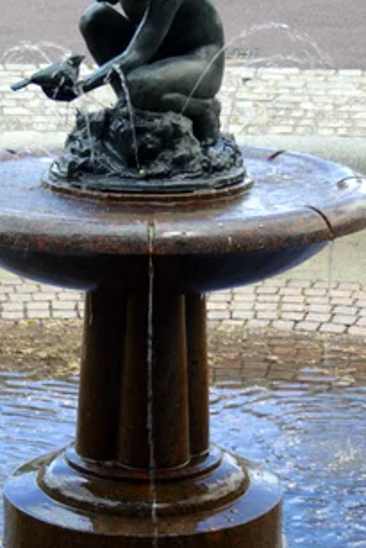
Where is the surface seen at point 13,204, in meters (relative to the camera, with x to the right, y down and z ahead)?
(-0.45, -0.18, 4.36)

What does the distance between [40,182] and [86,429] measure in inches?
27.8

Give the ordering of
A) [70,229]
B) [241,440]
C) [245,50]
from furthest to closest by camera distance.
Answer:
[245,50], [241,440], [70,229]

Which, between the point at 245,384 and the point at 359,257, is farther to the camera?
the point at 359,257

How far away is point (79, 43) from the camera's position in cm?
1295

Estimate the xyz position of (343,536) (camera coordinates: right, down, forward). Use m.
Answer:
(0.54, 0.88, 5.57)

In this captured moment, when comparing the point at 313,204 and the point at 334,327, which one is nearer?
the point at 313,204

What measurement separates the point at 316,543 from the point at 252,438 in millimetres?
982

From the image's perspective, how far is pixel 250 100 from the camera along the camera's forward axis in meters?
11.1

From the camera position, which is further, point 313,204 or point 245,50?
point 245,50

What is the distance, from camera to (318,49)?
12924 millimetres

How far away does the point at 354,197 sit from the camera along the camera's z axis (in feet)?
14.7

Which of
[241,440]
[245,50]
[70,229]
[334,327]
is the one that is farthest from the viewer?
[245,50]

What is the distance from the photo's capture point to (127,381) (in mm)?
4566

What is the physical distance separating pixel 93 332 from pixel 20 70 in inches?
300

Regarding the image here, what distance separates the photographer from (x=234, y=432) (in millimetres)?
6484

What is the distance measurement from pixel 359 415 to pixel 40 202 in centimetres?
269

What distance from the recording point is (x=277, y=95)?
37.2 feet

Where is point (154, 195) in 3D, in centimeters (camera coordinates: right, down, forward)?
(-8, -21, 436)

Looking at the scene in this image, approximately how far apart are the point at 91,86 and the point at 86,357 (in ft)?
2.51

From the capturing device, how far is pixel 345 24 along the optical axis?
14.2 metres

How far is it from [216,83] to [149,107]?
0.74 ft

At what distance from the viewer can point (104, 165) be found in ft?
14.7
